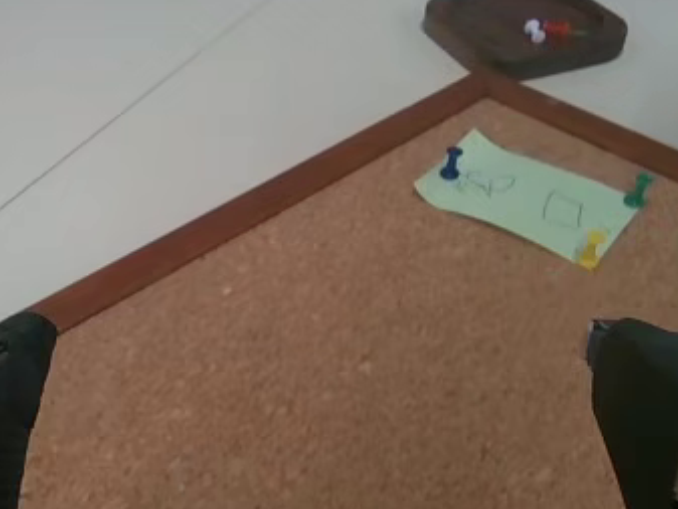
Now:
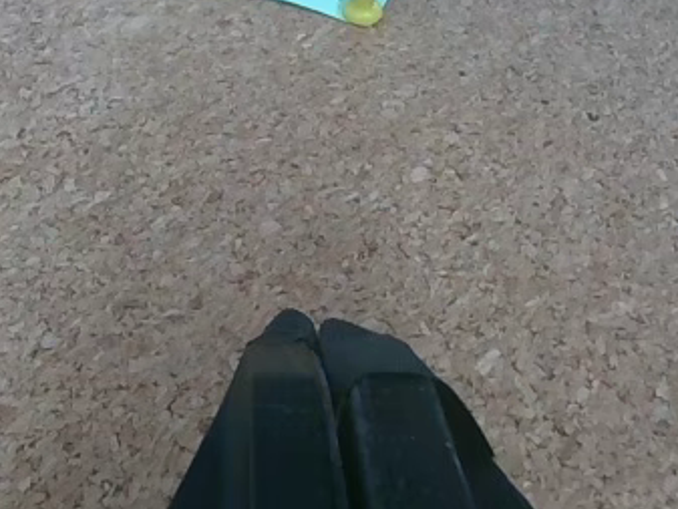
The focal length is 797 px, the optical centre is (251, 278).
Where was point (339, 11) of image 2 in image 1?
[573, 257]
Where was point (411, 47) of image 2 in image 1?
[612, 284]
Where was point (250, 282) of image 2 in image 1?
[509, 393]
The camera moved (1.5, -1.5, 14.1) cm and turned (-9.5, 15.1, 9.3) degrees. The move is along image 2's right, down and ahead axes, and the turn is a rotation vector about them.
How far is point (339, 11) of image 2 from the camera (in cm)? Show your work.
Same point in image 1: (573, 257)
Lens distortion: small
With the camera's turn undone = (573, 257) rotated by (9.5, -15.1, -9.3) degrees = (335, 95)
Disparity in y = 95 − 11 = 84 px
Pixels from centre = 95 − 278 = -183 px
Depth = (focal length × move down − pixels from centre × move ahead) ÷ disparity = (797 × (-1.5) − (-183) × 14.1) ÷ 84 = (-1195.5 − (-2580.3)) ÷ 84 = 1384.8 ÷ 84 = 16.5 cm
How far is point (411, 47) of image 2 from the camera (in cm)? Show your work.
Same point in image 1: (612, 284)
Lens distortion: small
With the camera's turn undone = (612, 284) rotated by (9.5, -15.1, -9.3) degrees = (372, 116)
Disparity in y = 116 − 47 = 69 px
Pixels from centre = 116 − 278 = -162 px
Depth = (focal length × move down − pixels from centre × move ahead) ÷ disparity = (797 × (-1.5) − (-162) × 14.1) ÷ 69 = (-1195.5 − (-2284.2)) ÷ 69 = 1088.7 ÷ 69 = 15.8 cm
